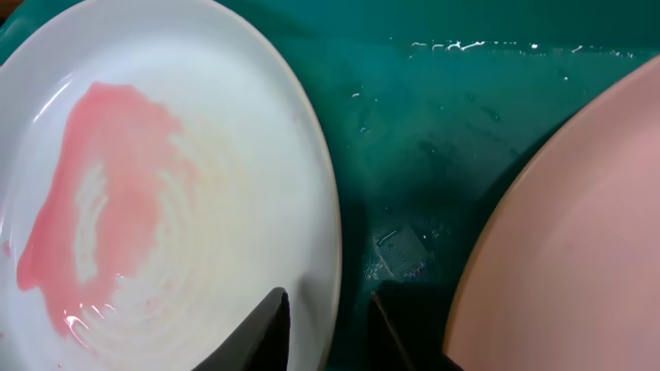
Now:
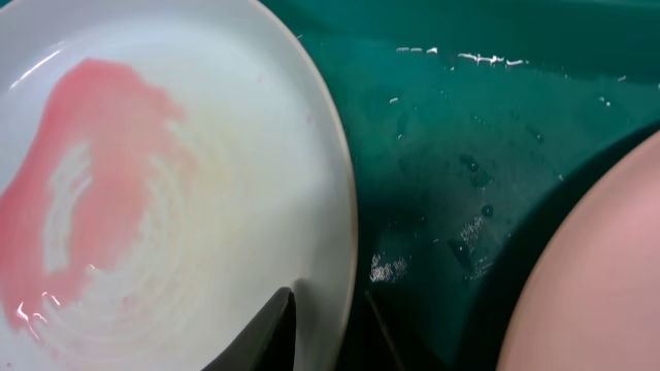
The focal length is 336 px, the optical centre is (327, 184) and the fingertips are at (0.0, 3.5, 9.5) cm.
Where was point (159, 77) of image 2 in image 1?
[158, 93]
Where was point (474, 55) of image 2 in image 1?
[429, 42]
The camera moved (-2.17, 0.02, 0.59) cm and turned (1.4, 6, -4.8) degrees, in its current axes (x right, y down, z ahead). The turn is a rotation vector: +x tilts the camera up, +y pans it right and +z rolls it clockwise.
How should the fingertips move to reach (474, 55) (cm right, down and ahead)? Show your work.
Match in image 1: (429, 42)
Lens distortion: small
Without the rotation = (429, 42) rotated by (-1.4, -6, 4.8) degrees = (402, 62)
Disparity in x = 402 - 474 = -72 px
Pixels from centre = 402 - 327 = 75 px
Depth = (focal length · move right - pixels from centre · move ahead) / disparity = (336 · (-2.17) - 75 · 0.59) / (-72) = (-729.12 - 44.25) / (-72) = -773.37 / (-72) = 10.7 cm
Right of the camera ≈ 4.8 cm
Down from the camera ≈ -4.2 cm
Offset = (right, down, depth) - fingertips = (4.8, -4.2, 10.7) - (0.0, 3.5, 9.5) = (4.8, -7.7, 1.2) cm
Between the fingers? no
